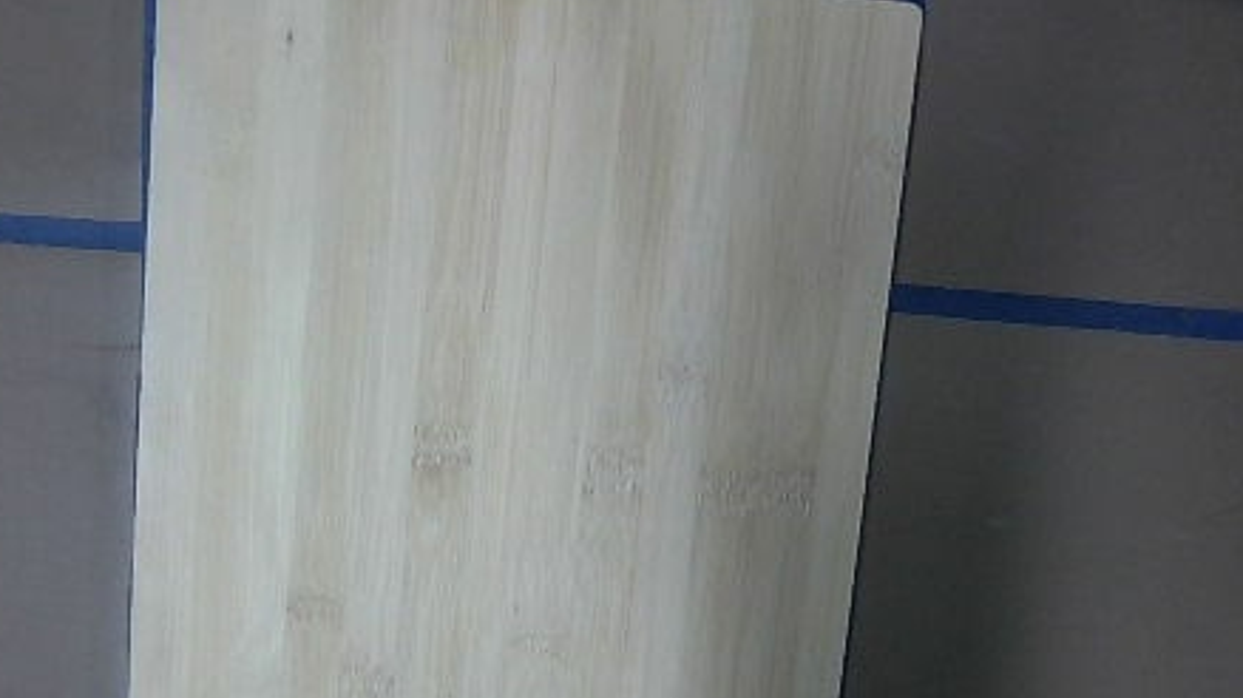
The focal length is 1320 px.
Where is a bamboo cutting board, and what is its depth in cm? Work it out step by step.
Position in the image: (520, 262)
Edge pixels: (140, 416), (860, 487)
Apparent size = sqrt((860 - 140)^2 + (487 - 416)^2) = 723 px
Real size: about 24.3 cm
Distance = focal length * real size / apparent size = 1320 * 24.3 / 723 = 44.4 cm
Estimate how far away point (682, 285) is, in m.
0.432
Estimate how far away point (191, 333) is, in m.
0.437
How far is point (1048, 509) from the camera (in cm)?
45.0
